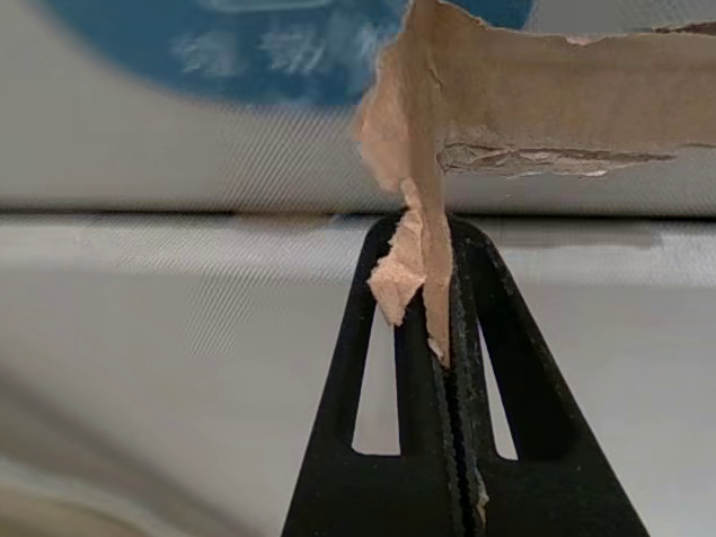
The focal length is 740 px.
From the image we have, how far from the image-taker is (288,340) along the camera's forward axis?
0.827ft

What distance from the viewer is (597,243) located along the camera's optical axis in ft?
0.627

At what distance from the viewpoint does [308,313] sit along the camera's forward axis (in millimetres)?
233

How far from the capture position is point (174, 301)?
0.236 m

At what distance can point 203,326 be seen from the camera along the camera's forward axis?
0.252m

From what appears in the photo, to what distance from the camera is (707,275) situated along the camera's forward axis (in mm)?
190

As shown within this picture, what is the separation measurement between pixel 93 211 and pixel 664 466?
0.850 feet

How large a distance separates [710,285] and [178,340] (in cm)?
17.4

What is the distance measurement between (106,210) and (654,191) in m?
0.153

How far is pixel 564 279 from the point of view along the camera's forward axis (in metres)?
0.191

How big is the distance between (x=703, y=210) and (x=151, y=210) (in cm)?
15.3

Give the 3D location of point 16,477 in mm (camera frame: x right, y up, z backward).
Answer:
(-174, -106, -372)

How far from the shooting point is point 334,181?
7.61 inches

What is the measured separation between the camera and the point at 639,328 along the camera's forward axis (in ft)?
0.699

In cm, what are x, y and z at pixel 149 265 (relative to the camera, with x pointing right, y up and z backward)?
(-6.2, 0.1, -21.9)

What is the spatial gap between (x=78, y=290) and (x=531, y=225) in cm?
14.3

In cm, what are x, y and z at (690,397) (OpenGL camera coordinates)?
(11.5, -4.5, -25.3)

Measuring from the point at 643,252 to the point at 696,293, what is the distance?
0.063 ft
